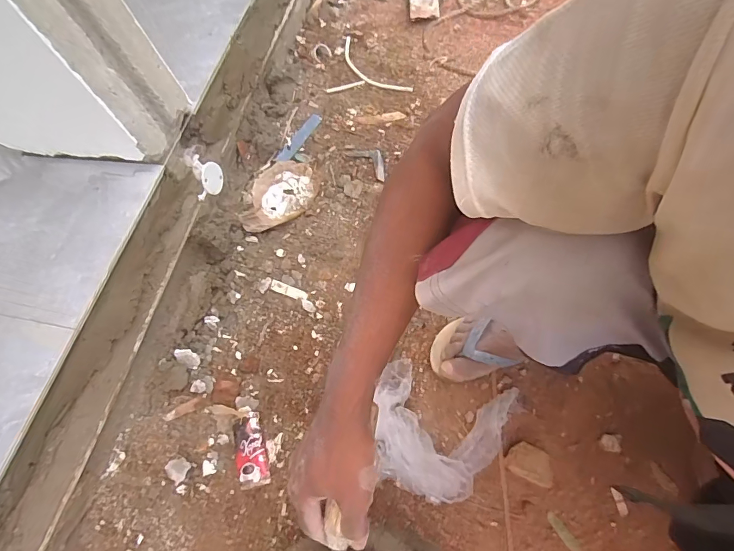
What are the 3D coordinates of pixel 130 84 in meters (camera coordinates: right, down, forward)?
(-0.360, -0.292, 0.641)

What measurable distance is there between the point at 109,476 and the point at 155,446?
7.8 centimetres

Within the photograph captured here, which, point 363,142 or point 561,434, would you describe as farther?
point 363,142

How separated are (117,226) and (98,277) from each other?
0.087 metres

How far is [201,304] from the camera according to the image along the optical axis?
0.761 metres

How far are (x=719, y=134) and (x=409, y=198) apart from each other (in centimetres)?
20.4

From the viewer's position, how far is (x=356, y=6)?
47.13 inches

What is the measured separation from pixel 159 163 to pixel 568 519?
0.834 m

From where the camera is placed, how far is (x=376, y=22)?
1.145 meters

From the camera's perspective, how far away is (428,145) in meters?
0.312

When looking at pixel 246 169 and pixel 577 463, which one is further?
pixel 246 169

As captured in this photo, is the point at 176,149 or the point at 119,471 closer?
the point at 119,471

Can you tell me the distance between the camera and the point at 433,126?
31.5 cm

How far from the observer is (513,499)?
603mm

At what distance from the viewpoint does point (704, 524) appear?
1.102ft

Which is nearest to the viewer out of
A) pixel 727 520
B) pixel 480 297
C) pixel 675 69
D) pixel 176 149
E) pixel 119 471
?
pixel 675 69

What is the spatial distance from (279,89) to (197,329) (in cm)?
60.7

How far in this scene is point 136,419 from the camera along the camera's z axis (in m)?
0.706

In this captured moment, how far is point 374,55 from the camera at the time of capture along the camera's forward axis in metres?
1.072

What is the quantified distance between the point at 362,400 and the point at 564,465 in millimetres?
431

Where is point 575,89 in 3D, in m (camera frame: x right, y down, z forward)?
(0.094, -0.084, 0.190)

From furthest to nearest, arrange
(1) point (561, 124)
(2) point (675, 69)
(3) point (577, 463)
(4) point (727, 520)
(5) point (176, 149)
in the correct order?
1. (5) point (176, 149)
2. (3) point (577, 463)
3. (4) point (727, 520)
4. (1) point (561, 124)
5. (2) point (675, 69)

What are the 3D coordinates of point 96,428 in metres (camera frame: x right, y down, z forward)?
(-0.408, 0.230, 0.634)
